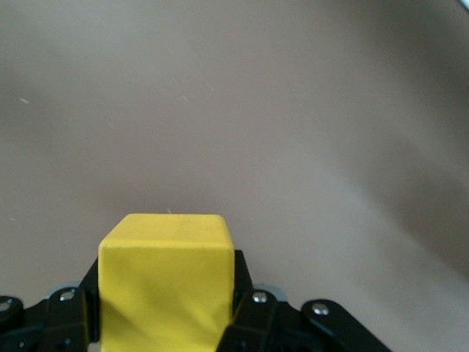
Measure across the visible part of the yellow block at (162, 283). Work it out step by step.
Actual size ≈ 4.9 cm
Opposite edges: (99, 283), (233, 283)
Apparent size = 233 − 99 = 134 px
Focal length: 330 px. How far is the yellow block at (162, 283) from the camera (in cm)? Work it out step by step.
Distance = focal length × actual size / apparent size = 330 × 4.9 / 134 = 12.1 cm
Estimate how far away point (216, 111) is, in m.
0.417
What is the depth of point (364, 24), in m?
0.421
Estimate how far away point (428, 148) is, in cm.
45.1
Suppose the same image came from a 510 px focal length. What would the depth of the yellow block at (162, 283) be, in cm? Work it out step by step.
Distance = focal length × actual size / apparent size = 510 × 4.9 / 134 = 18.6 cm
